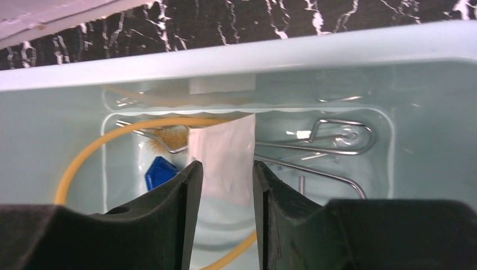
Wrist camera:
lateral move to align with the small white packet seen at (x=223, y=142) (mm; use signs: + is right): -5
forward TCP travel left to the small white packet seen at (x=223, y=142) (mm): 44
